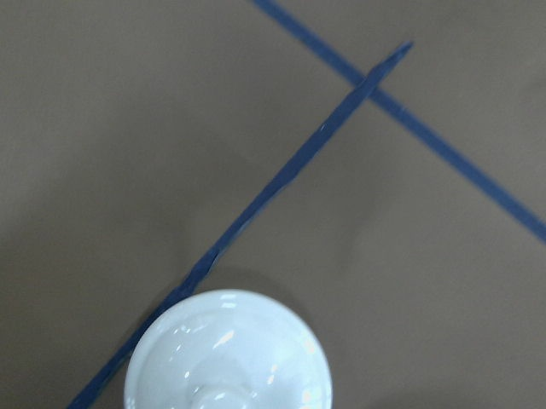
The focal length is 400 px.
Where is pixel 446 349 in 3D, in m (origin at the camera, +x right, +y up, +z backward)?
(0.099, -0.082, -0.228)

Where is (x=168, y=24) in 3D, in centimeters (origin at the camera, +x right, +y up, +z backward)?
(-6.2, 10.8, -23.4)

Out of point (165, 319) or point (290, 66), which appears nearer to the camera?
point (165, 319)

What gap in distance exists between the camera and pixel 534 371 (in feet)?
0.742

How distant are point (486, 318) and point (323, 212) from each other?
4.45 inches

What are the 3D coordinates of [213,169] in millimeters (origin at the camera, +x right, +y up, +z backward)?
(-34, 21, -227)

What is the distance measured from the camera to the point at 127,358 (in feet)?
0.722

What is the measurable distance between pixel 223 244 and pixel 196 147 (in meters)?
0.058

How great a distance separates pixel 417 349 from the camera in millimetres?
227

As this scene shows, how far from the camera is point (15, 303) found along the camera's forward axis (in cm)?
21.9

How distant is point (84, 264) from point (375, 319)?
16.8 centimetres

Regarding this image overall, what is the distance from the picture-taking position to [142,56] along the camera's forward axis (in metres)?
0.232

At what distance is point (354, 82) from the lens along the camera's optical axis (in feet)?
0.773

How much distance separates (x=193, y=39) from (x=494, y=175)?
0.640 ft

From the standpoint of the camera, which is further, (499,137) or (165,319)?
(499,137)

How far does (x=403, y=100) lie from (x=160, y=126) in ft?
0.471

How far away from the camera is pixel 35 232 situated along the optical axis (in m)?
0.224

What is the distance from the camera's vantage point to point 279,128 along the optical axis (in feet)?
0.757

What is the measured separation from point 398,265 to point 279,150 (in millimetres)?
96

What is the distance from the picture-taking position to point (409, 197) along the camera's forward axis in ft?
0.760
